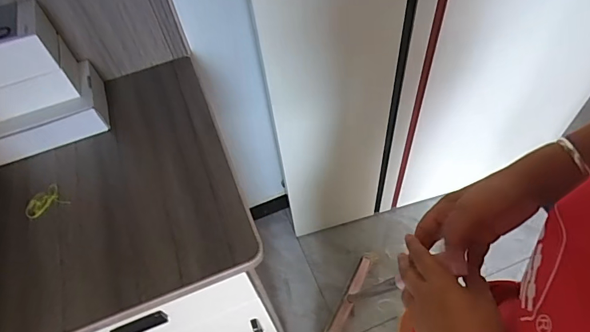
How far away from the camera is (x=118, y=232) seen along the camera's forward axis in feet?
2.046

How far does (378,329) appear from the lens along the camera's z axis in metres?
1.229

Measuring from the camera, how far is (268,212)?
58.75 inches

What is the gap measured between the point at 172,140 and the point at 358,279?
2.475 feet

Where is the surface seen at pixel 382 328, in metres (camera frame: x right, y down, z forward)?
(0.263, 0.491, 1.229)

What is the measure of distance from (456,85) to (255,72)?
63.7 cm

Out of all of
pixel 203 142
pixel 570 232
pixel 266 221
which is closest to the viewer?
pixel 570 232

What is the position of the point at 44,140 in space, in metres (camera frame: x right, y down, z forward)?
(-0.429, -0.044, 0.699)

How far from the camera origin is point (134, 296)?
55.8cm

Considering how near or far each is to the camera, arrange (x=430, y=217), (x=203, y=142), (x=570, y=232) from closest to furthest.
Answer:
(x=570, y=232) → (x=430, y=217) → (x=203, y=142)

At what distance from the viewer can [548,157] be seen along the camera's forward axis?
396mm

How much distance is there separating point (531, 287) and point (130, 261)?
52.5 centimetres

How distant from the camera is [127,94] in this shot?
78.3 cm

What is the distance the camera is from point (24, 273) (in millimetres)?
580

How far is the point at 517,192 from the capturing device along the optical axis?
0.397 metres

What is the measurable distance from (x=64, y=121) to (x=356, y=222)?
3.365 ft

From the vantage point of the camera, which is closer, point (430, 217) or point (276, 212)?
point (430, 217)

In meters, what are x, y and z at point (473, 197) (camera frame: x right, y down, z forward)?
(0.176, 0.031, 0.403)

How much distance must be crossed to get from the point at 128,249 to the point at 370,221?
1.010 metres

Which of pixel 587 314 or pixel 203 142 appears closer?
pixel 587 314

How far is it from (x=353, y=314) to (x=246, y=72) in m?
0.791

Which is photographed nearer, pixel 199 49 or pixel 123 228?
pixel 123 228

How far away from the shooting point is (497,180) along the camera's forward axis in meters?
0.405
